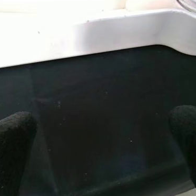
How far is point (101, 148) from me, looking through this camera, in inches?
I'd estimate 6.6 in.
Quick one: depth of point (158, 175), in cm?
Looks like 16.1 cm.
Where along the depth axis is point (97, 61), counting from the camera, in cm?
21.2 cm, roughly.
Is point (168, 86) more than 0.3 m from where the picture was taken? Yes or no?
No.
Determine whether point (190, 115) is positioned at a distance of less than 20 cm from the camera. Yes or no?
Yes.
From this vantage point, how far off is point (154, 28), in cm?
Its depth is about 20.0 cm.
